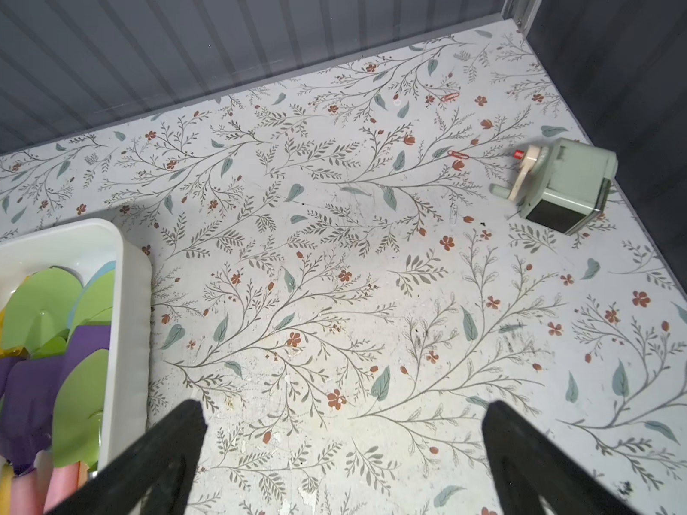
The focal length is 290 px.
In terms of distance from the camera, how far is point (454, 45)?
450 mm

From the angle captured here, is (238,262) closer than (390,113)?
Yes

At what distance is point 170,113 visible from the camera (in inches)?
18.91

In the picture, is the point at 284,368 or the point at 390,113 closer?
the point at 284,368

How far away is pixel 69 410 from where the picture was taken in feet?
0.937

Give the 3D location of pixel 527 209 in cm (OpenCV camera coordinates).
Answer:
(20.9, -5.2, 32.6)

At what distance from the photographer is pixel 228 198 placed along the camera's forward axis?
1.344 feet

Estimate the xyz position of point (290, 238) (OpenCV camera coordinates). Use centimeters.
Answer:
(-6.9, -2.3, 37.6)

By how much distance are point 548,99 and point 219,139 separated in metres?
0.480

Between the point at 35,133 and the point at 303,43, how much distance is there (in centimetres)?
49.3

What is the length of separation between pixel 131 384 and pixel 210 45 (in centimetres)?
44.5

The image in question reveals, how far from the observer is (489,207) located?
1.166ft

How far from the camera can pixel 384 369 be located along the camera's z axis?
1.019ft

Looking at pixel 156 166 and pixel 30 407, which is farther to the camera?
pixel 156 166

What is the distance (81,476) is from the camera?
11.25 inches

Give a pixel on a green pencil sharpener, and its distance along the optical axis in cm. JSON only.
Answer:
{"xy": [567, 185], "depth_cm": 29.1}

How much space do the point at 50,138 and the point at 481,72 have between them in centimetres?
74.3

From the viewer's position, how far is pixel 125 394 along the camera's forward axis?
0.930 feet
